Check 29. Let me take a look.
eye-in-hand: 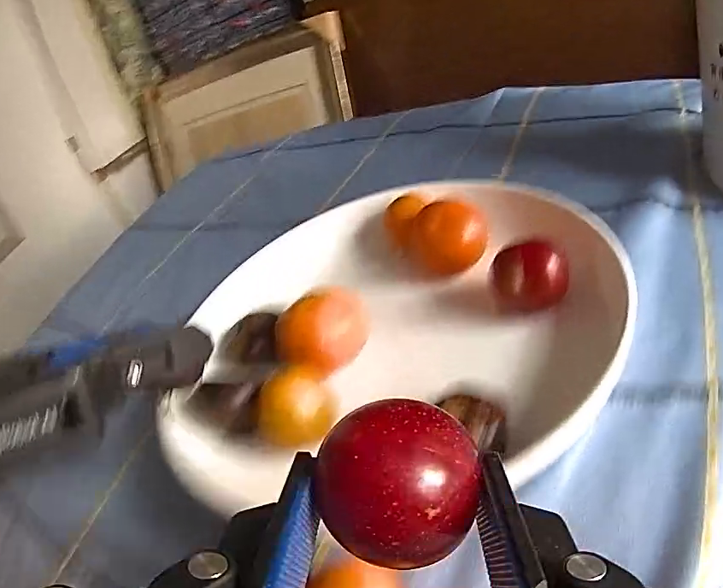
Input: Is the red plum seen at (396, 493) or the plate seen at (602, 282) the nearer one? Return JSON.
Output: {"value": "red plum"}
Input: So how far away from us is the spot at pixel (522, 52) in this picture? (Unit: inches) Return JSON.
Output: {"value_in": 39.6}
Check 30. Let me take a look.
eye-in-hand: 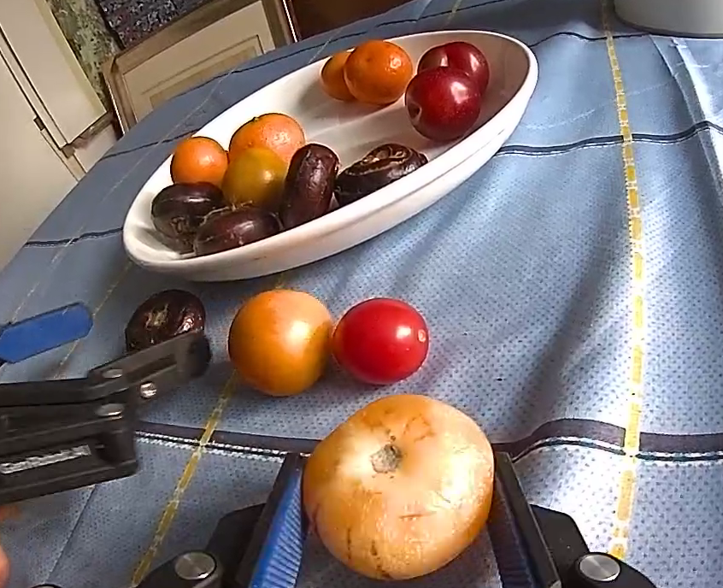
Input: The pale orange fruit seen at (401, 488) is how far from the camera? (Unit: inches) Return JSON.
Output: {"value_in": 3.9}
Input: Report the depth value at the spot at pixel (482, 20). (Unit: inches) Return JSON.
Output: {"value_in": 17.5}
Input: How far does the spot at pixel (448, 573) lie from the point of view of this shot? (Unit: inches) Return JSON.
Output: {"value_in": 4.8}
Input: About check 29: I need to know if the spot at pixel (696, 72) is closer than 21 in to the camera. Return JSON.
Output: {"value": false}
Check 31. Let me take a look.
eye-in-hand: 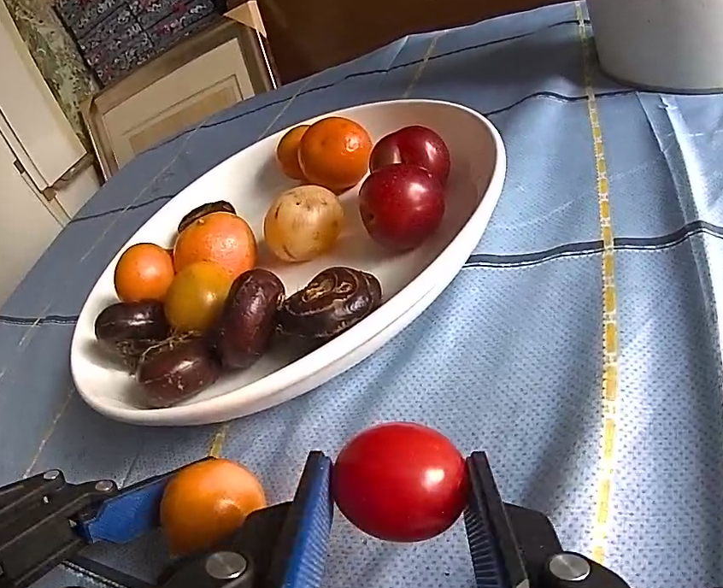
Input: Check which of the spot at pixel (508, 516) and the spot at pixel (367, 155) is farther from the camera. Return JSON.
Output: {"value": "spot at pixel (367, 155)"}
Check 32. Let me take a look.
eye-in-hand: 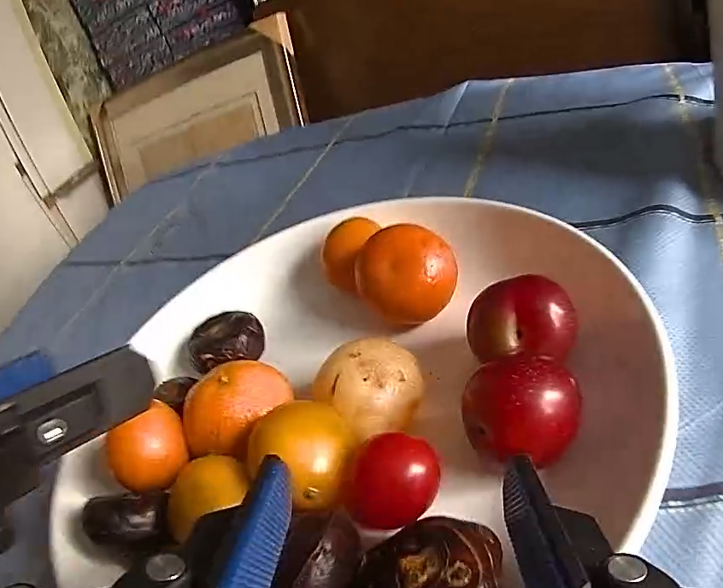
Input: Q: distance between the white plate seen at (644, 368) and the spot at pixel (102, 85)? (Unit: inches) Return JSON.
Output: {"value_in": 64.9}
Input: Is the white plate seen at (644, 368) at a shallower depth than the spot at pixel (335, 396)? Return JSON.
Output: {"value": true}
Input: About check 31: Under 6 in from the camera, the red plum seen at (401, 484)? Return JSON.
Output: {"value": true}
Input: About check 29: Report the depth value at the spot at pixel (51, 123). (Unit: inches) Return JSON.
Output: {"value_in": 47.9}
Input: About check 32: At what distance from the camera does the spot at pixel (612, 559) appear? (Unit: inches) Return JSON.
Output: {"value_in": 2.7}
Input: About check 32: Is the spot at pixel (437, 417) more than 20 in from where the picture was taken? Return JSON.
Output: {"value": false}
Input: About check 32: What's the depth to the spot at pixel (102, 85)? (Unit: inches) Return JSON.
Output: {"value_in": 54.0}
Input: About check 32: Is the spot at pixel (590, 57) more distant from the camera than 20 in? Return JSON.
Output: {"value": true}
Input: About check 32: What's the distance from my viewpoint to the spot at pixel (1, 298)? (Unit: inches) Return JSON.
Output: {"value_in": 44.2}
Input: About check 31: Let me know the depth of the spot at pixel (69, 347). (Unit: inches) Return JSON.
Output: {"value_in": 14.1}
